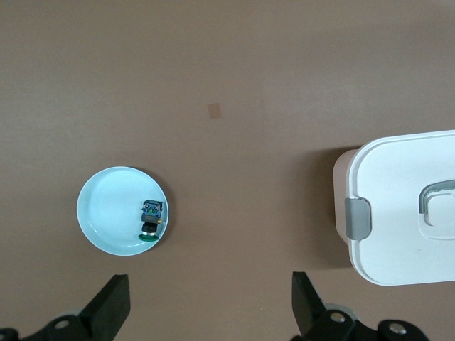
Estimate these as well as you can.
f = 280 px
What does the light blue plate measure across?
Approx. 18.2 cm.
